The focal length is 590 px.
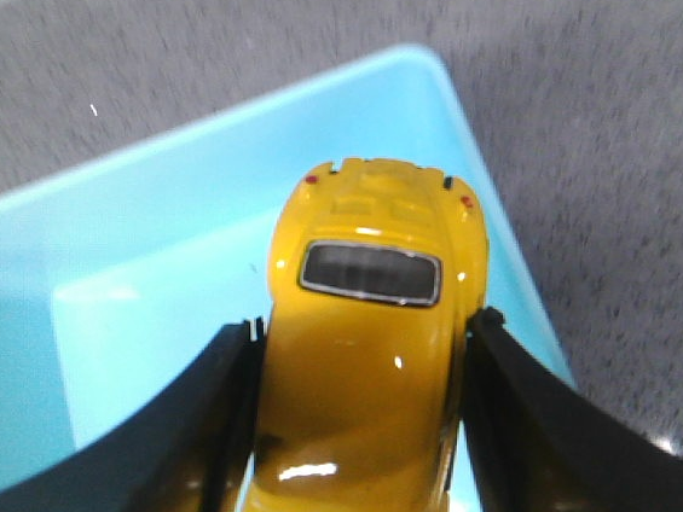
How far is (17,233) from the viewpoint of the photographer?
248 millimetres

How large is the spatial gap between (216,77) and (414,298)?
0.862 ft

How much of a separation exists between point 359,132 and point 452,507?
171 mm

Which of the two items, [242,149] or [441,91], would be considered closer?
[441,91]

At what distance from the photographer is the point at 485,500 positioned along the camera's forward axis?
108 millimetres

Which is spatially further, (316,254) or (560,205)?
(560,205)

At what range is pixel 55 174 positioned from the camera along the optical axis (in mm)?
343

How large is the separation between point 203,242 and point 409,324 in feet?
0.739

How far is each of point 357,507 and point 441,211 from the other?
2.29 inches

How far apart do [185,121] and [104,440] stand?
277 millimetres

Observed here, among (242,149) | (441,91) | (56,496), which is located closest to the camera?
(56,496)

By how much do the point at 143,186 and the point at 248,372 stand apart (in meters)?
0.150

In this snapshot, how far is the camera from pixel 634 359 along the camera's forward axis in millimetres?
267

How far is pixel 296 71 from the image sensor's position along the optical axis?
32.4cm

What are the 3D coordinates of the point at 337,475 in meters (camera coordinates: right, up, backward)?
(-0.001, -0.039, -0.109)

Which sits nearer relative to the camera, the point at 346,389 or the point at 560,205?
the point at 346,389

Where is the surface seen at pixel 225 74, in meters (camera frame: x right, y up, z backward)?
(-0.065, 0.103, -0.333)

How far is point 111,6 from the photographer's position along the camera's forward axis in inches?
14.07

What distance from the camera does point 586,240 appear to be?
10.99 inches

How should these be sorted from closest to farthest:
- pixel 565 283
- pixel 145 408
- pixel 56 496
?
1. pixel 56 496
2. pixel 145 408
3. pixel 565 283

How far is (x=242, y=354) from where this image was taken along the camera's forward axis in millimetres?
109

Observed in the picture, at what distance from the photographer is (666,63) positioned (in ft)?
0.932

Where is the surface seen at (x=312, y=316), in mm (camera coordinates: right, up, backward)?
(-5, -11, -111)
